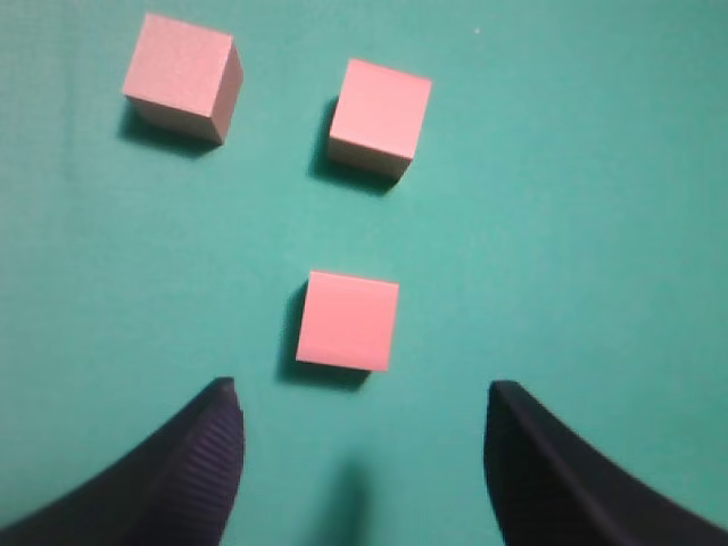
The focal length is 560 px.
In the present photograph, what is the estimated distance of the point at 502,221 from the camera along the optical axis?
0.233 metres

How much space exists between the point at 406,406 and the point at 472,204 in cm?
8.6

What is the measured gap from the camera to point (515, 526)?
0.100m

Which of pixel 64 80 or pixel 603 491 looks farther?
pixel 64 80

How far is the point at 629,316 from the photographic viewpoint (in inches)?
9.18

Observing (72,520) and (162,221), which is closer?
(72,520)

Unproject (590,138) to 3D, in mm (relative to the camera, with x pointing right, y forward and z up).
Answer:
(97, 242, 49)

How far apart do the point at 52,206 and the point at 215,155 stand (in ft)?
0.204

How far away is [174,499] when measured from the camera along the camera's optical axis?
0.081m

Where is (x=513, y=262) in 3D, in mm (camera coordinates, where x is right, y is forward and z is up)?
(61, 231, -4)

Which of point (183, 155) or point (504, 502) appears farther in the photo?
point (183, 155)

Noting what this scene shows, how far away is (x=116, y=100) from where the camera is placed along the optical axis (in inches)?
8.72

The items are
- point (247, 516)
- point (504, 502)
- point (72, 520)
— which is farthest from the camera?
point (247, 516)

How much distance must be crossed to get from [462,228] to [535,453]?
0.481 ft

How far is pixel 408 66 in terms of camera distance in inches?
9.32

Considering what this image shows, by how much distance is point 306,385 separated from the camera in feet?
0.686

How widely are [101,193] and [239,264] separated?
0.057m

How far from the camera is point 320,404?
0.209 m

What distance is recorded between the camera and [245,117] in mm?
225

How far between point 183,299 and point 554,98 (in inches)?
6.89

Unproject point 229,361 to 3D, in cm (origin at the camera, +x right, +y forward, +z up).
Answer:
(-5.1, 20.8, -4.0)

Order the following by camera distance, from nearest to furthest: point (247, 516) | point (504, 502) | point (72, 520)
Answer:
point (72, 520)
point (504, 502)
point (247, 516)

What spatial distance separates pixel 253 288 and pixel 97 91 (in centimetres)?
10.0
